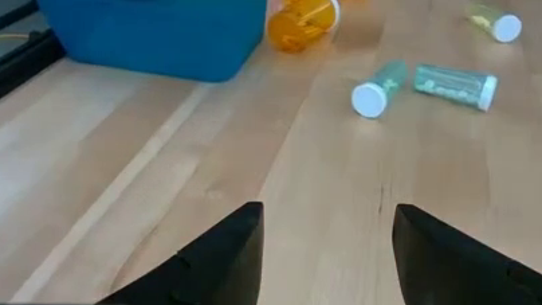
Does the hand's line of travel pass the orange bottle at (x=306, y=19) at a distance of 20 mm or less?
No.
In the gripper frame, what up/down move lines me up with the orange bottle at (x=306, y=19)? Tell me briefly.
The gripper should go 30 mm up.
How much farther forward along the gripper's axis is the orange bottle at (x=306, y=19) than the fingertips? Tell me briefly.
Around 341 mm to go.
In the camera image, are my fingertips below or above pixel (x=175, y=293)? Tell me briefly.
The fingertips appear above pixel (x=175, y=293) in the camera image.
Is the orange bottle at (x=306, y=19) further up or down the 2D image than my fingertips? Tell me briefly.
In the 2D image, the orange bottle at (x=306, y=19) appears further up.
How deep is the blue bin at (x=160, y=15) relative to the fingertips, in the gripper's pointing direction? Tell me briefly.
263 mm.
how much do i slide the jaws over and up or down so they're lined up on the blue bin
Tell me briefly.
It needs 115 mm to the left and 38 mm up.
